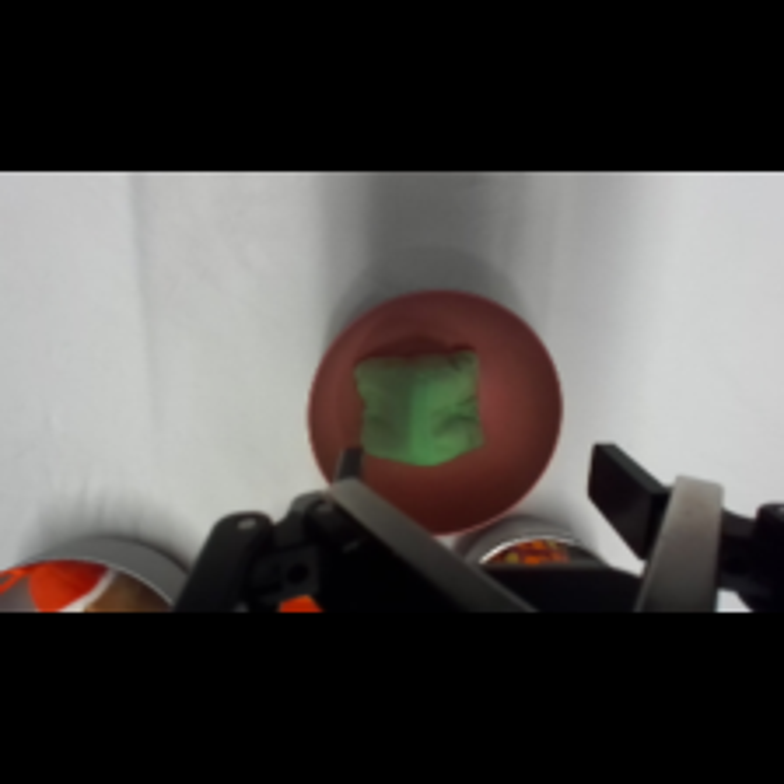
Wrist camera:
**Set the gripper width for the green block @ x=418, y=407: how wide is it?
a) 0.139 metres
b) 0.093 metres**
b

